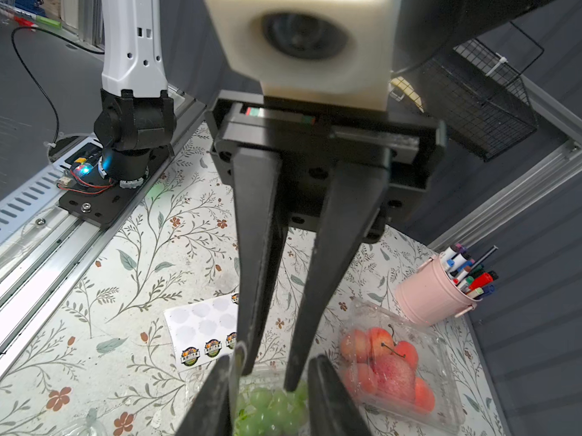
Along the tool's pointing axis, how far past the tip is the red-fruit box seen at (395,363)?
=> The red-fruit box seen at (395,363) is 8.2 inches ahead.
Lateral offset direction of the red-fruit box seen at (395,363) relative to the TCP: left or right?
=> Hmm, right.
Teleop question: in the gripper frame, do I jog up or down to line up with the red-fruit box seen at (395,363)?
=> In gripper coordinates, pointing straight at the red-fruit box seen at (395,363) requires the gripper to move down.
